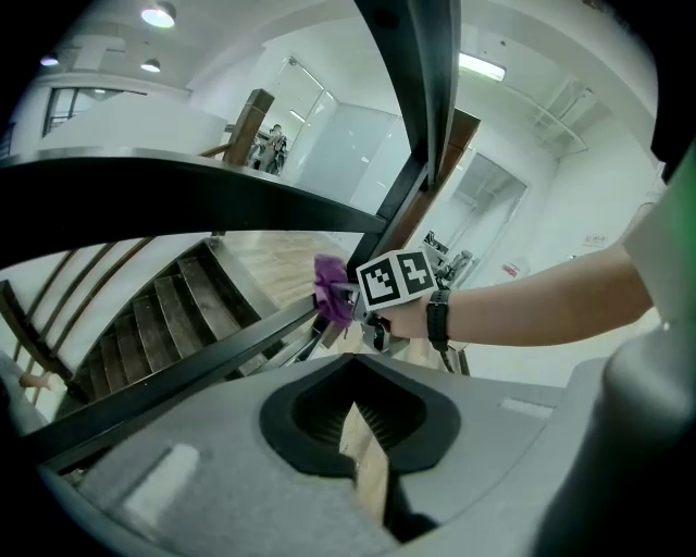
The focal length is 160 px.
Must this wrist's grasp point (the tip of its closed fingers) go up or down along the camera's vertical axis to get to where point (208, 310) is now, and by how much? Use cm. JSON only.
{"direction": "down", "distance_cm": 18.0}

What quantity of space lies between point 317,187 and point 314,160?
548mm

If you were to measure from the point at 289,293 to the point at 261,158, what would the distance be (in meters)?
4.095

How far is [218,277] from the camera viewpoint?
104.4 centimetres

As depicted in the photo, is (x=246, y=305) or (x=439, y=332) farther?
(x=246, y=305)

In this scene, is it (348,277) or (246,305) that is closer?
(348,277)

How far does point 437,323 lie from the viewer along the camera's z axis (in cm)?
19.0

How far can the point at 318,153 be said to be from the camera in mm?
2608

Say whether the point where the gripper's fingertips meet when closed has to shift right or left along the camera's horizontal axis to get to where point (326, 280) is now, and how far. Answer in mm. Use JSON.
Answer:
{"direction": "left", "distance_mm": 56}

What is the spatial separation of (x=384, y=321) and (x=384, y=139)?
9.376 ft

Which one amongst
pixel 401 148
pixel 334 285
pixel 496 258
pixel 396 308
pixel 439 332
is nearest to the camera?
pixel 439 332

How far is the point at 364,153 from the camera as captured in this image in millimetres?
2269

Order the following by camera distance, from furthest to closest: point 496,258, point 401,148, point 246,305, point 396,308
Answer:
point 401,148 → point 496,258 → point 246,305 → point 396,308

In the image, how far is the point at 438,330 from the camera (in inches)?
7.45

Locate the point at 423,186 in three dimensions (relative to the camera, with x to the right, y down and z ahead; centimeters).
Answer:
(21.3, -25.5, 42.2)

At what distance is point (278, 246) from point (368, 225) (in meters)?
1.667

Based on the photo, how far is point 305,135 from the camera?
7.525ft

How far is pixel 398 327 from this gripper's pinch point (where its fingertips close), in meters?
0.141

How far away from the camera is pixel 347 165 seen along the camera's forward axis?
243.8 centimetres

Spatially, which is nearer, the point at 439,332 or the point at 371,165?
the point at 439,332

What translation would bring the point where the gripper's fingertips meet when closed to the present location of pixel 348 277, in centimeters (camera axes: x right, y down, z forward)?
(-1.2, -4.4, 26.3)

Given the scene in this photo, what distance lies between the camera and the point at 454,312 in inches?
7.15

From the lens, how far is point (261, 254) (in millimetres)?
1389

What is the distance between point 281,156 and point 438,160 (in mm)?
4403

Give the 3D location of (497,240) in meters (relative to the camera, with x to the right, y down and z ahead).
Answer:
(1.920, -0.432, 1.700)

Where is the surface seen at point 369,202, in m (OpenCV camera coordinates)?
(0.295, -1.112, 2.437)

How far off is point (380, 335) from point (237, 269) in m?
1.192
